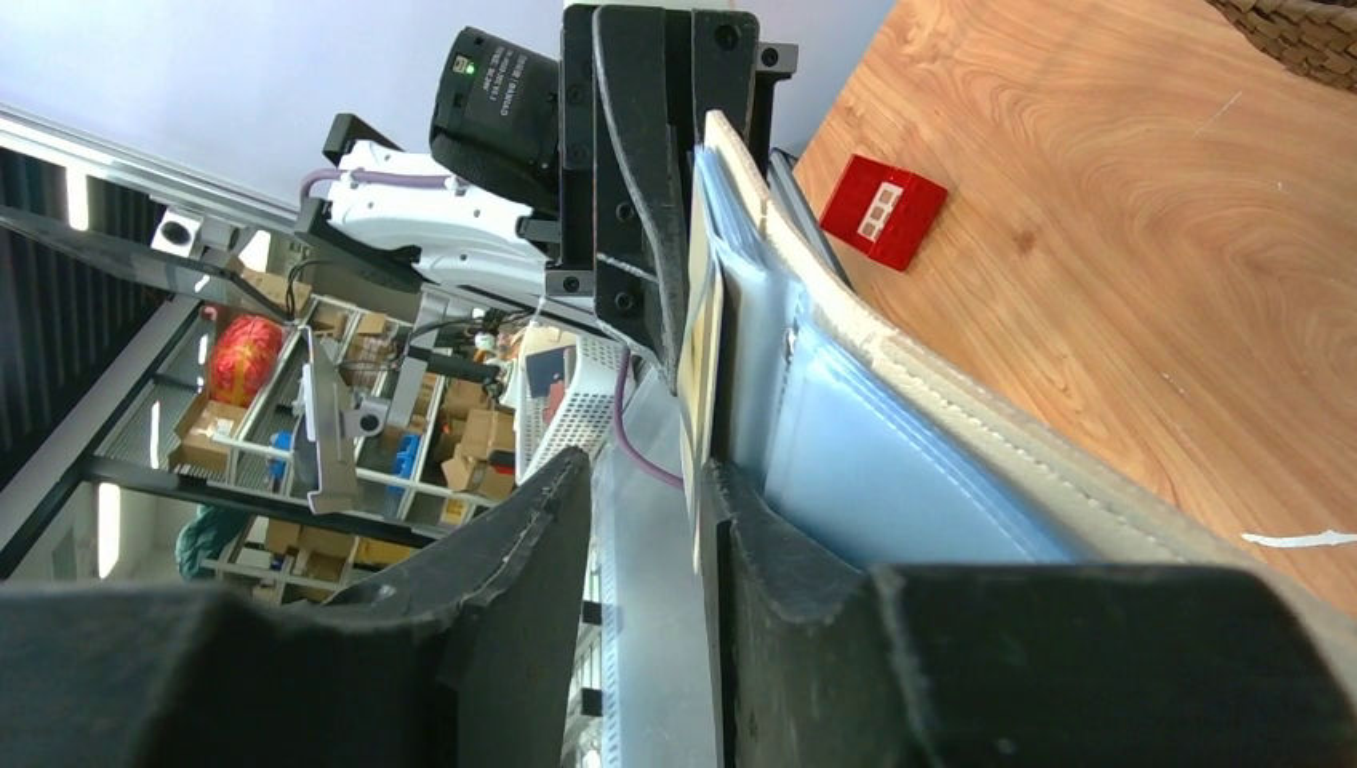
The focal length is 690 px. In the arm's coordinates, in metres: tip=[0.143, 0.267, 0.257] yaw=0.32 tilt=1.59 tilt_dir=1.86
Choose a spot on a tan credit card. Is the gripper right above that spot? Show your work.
Tan credit card: at (700, 343)
Spot straight below the gripper: (1287, 659)
Offset right in the image ≈ 0.016 m, ignoring height (the point only appears left of the landing spot because of the viewpoint)
Offset up in the image ≈ 0.024 m
Image right, in the arm's axes = (cos(yaw), sin(yaw)) = (cos(0.32), sin(0.32)) = (0.949, 0.315)
Image up, in the arm's axes = (-sin(yaw), cos(yaw)) = (-0.315, 0.949)
Move = offset right · image right + offset up · image up = 0.016 · (0.949, 0.315) + 0.024 · (-0.315, 0.949) = (0.008, 0.028) m
Target = tip + move = (0.143, 0.267) + (0.008, 0.028) = (0.151, 0.295) m
Distance to move = √(0.008² + 0.028²) = 0.029 m
Lined up (within 0.02 m)? 0.029 ≥ 0.02, so no
